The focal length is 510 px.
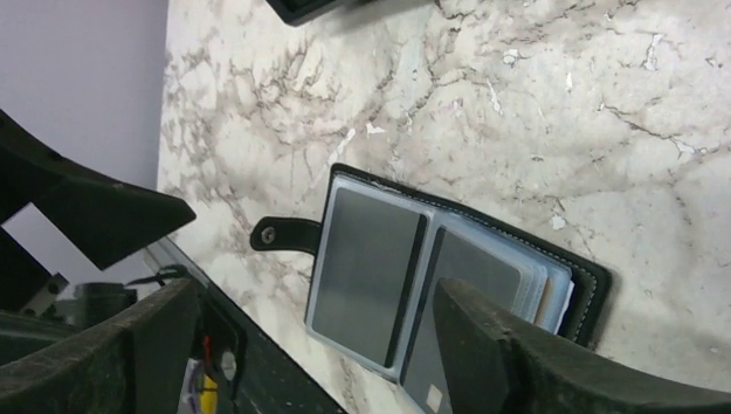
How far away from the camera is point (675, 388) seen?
7.2 centimetres

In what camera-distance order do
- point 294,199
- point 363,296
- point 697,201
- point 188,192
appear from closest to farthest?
1. point 697,201
2. point 363,296
3. point 294,199
4. point 188,192

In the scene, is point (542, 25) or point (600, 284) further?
point (542, 25)

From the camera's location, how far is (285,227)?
0.965ft

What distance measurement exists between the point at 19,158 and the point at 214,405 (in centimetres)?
34.6

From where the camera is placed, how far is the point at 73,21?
629 mm

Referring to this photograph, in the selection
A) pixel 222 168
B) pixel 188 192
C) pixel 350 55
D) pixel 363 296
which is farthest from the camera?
pixel 188 192

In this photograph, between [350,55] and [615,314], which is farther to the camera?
[350,55]

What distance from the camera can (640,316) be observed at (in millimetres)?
175

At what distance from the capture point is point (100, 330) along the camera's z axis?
0.327ft

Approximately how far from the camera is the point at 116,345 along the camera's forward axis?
0.092 meters

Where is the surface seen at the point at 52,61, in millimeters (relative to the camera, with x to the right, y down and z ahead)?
(-399, -185, 627)

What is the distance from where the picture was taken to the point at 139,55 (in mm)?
679

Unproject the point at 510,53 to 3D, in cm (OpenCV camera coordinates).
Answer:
(6.1, -6.5, 22.1)

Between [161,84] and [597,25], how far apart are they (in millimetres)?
641

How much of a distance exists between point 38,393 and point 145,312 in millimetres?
43

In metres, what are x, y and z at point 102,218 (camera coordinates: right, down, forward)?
(-0.133, 0.006, 0.249)

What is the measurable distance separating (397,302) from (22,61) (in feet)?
2.001

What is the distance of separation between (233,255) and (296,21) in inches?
9.35

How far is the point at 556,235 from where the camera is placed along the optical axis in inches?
7.95

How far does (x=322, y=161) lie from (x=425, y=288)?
0.445 ft

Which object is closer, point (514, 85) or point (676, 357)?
point (676, 357)

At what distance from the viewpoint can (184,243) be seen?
0.597 m
